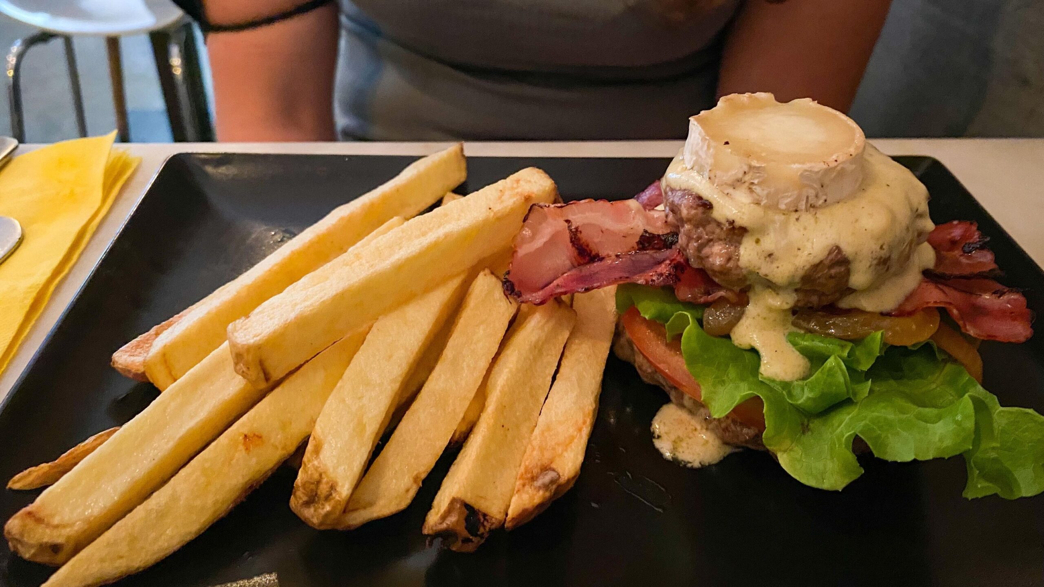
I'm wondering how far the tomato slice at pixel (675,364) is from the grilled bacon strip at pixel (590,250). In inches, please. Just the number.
1.7

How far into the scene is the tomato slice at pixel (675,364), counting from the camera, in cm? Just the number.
23.8

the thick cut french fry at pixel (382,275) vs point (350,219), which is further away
point (350,219)

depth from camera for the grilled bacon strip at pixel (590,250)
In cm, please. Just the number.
24.9

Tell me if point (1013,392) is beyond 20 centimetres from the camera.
Yes

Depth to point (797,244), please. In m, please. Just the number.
0.215

